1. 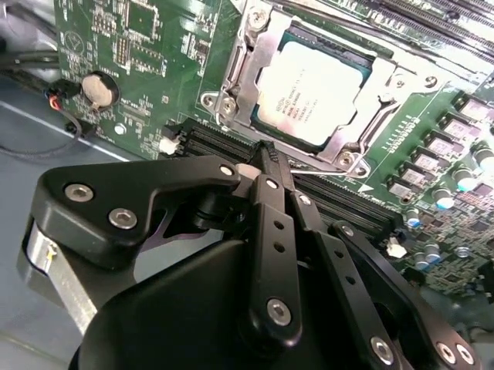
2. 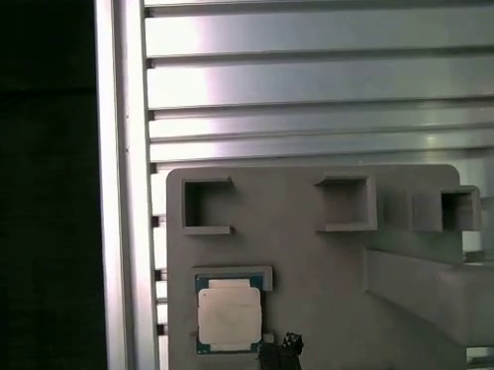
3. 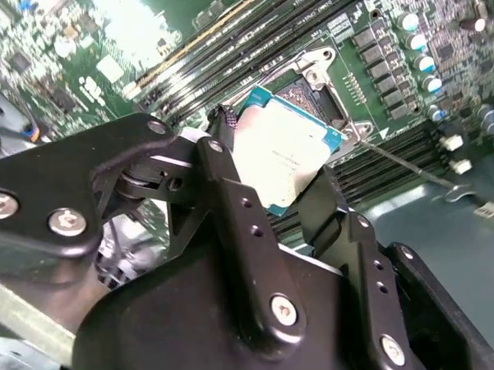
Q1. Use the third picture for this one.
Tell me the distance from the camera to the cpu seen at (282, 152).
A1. 14.8 cm.

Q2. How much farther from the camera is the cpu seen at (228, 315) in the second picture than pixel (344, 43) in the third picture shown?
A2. 7.8 cm.

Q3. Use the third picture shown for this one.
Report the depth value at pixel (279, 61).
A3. 19.3 cm.

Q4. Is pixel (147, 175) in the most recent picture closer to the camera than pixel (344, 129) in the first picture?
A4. Yep.

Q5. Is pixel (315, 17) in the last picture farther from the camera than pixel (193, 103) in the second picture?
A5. Nope.

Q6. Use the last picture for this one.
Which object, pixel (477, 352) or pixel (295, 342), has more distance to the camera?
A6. Pixel (477, 352).

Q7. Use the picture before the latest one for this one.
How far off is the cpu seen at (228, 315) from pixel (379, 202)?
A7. 13.7 cm.

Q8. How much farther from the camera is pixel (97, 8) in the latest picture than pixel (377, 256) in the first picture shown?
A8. 6.9 cm.

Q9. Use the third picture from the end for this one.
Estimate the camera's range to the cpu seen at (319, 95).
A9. 14.6 cm.

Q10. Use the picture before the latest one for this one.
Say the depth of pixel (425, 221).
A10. 26.2 cm.

